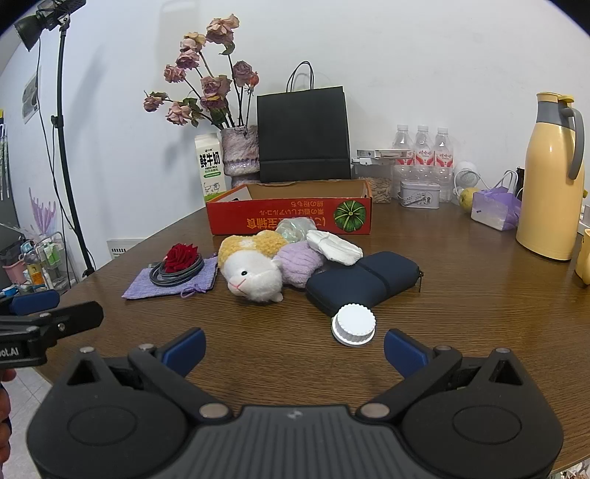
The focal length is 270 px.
[request] What's the camera depth reading for the plush hamster near [254, 269], in centimeters? Reply in plain English.
[reply] The estimated depth of the plush hamster near [254, 269] from the camera is 29.5 cm.
[request] Which of the white jar lid near [353, 324] or the purple cloth bag near [147, 289] is the shorter distance from the camera? Reply in plain English.
[reply] From the camera's viewpoint, the closer of the white jar lid near [353, 324] and the purple cloth bag near [147, 289] is the white jar lid.
[request] The red rose near [180, 256] or the red cardboard box near [258, 212], which one's closer? Reply in plain English.
[reply] Of the red rose near [180, 256] and the red cardboard box near [258, 212], the one nearer the lens is the red rose.
[request] Judging from the image, how far is the white jar lid near [353, 324] from the plush hamster near [254, 269], in centimeters? Reply in plain English.
[reply] The white jar lid near [353, 324] and the plush hamster near [254, 269] sit about 12.3 cm from each other.
[request] Estimate the distance between the camera and the point at [207, 194]. Report lengths in centimeters. Reply in plain English.
[reply] The point at [207, 194] appears at a camera distance of 75.9 cm.
[request] Distance of the navy pouch near [363, 281] from the lens, in centimeters? Reply in plain English.
[reply] The range from the camera to the navy pouch near [363, 281] is 28.8 cm.
[request] Okay, the point at [402, 402] versus the point at [417, 191]: which one's closer to the camera? Reply in plain English.
[reply] The nearer to the camera, of the point at [402, 402] and the point at [417, 191], is the point at [402, 402].
